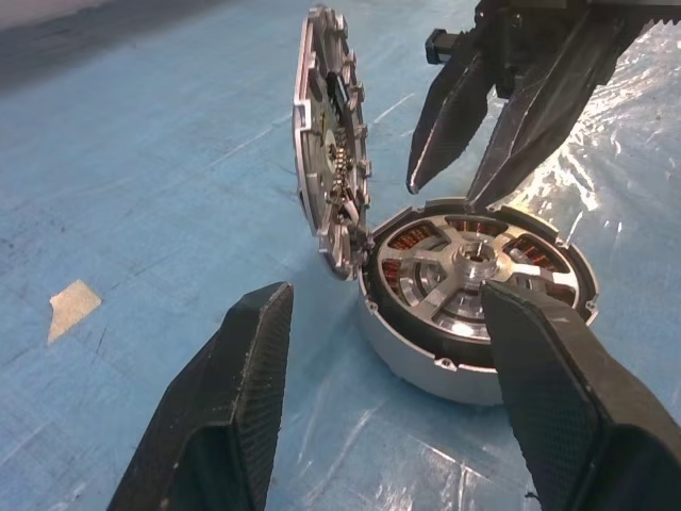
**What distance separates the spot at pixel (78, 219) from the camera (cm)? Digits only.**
25.4

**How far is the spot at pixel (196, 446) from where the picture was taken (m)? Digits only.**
0.060

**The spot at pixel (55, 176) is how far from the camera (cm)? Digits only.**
28.8

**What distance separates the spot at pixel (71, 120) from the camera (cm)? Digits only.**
34.5

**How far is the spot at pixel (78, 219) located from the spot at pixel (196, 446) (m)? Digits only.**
0.245

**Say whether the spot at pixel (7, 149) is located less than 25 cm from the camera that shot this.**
No.

